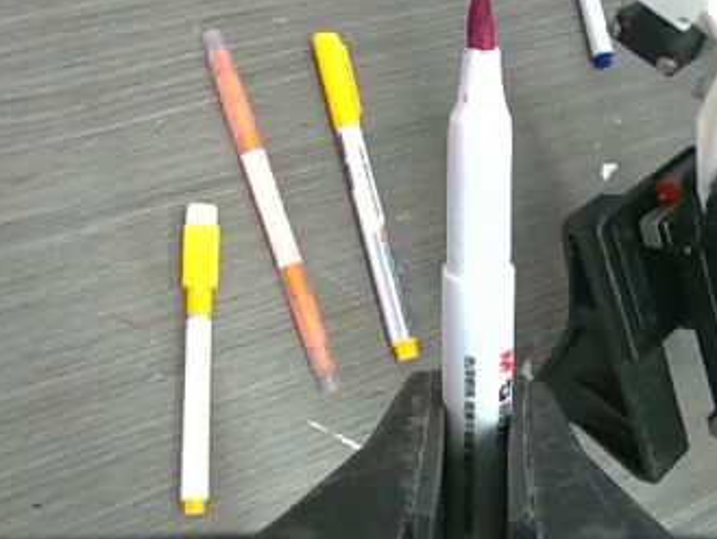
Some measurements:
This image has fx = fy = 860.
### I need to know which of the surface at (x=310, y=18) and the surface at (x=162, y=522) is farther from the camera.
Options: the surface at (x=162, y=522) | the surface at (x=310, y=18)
the surface at (x=310, y=18)

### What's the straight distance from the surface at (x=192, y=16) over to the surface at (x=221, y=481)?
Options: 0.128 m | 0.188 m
0.188 m

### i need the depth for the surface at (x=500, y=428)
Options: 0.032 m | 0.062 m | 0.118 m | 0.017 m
0.118 m

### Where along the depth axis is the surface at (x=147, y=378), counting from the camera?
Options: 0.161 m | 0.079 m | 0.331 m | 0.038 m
0.331 m

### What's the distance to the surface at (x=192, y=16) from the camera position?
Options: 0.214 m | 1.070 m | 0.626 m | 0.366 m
0.366 m

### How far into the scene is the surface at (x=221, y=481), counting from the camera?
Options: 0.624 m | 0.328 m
0.328 m

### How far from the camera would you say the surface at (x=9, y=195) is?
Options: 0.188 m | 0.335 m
0.335 m

